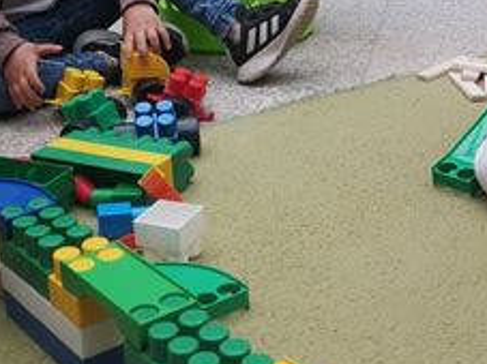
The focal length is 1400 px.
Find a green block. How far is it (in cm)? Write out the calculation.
Pixel: (119, 161)
Edge pixels: (37, 148), (189, 163)
Size in pixels = sqrt((189 - 37)^2 + (163 - 148)^2) = 153 px
True size ≈ 14.9 cm
Depth = focal length * true size / size in pixels = 1400 * 14.9 / 153 = 136.3 cm
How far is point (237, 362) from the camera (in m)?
0.906
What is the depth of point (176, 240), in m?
1.197
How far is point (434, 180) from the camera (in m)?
1.391
